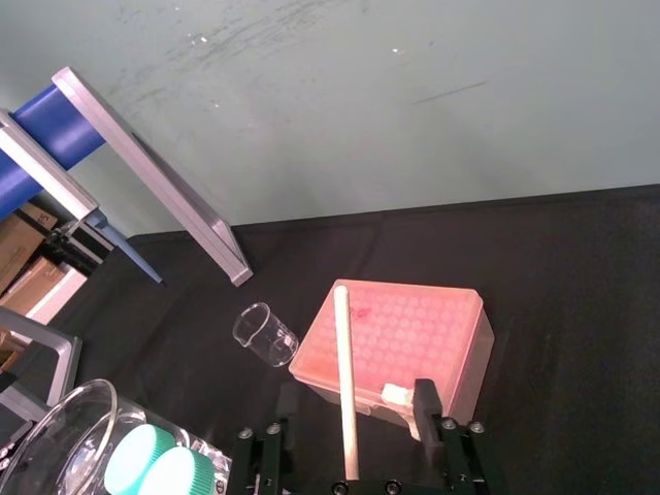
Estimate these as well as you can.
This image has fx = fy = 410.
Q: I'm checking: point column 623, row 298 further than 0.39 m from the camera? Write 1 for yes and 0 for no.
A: 0
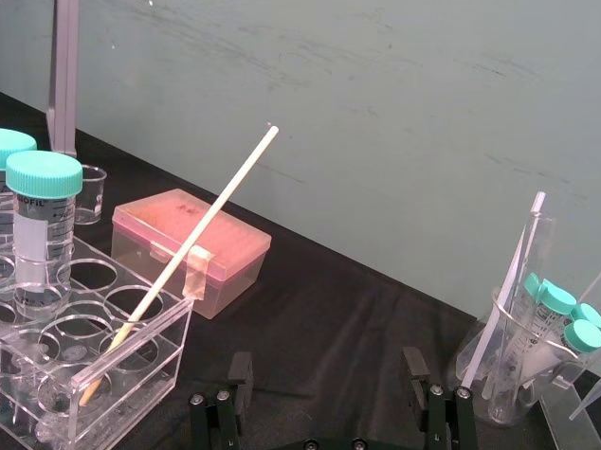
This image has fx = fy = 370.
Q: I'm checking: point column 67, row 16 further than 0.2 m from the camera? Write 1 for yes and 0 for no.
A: 1
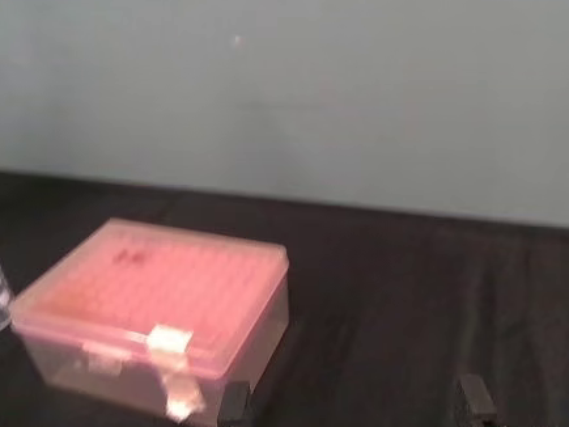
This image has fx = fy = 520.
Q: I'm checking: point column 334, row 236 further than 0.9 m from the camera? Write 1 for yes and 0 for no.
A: 0
